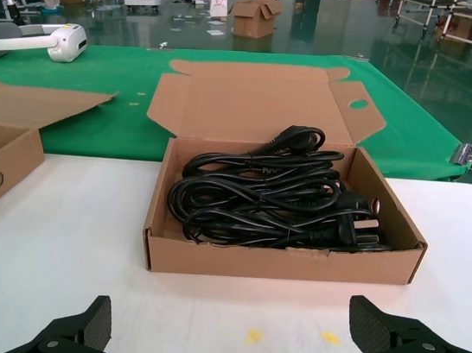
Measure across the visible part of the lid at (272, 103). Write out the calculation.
Actual span ≈ 32.2 cm
Edge pixels: (153, 97), (376, 109)
Apparent span = √((376 - 153)² + (109 - 97)²) = 223 px
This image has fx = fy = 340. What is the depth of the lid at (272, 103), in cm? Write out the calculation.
Distance from the camera = focal length × actual span / apparent span = 340 × 32.2 / 223 = 49.1 cm
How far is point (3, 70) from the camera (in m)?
0.776
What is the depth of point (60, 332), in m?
0.110
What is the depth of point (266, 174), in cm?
42.1
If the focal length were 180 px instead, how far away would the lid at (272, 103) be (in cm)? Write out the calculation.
Distance from the camera = focal length × actual span / apparent span = 180 × 32.2 / 223 = 26.0 cm
